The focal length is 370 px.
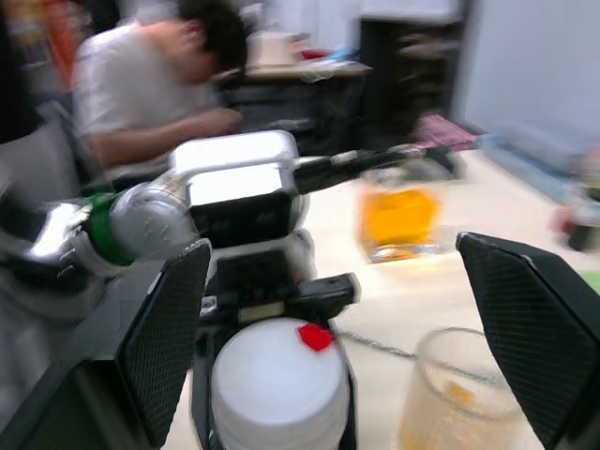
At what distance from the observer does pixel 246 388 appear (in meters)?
0.107

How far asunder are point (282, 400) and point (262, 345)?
1.9 cm

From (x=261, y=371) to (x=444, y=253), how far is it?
430 mm

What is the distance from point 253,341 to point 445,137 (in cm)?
118.1

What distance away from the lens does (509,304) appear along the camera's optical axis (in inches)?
3.08

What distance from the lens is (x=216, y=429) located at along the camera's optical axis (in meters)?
0.123

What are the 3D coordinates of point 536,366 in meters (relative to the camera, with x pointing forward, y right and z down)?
(0.070, 0.046, 0.028)

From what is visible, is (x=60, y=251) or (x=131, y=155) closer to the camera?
(x=60, y=251)

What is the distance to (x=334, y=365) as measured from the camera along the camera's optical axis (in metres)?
0.114

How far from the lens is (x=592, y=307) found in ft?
0.204

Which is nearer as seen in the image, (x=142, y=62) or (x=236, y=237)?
(x=236, y=237)

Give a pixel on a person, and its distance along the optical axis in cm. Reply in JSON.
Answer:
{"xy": [158, 83], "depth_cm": 91.3}

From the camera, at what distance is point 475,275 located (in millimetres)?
95

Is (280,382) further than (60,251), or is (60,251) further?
(60,251)

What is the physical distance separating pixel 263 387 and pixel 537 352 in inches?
2.82

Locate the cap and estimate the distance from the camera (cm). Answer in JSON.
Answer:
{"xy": [277, 389], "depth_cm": 10.7}

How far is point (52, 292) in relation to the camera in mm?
298

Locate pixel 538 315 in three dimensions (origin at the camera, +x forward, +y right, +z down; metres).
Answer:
(0.069, 0.046, 0.018)

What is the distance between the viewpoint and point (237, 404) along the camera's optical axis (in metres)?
0.105
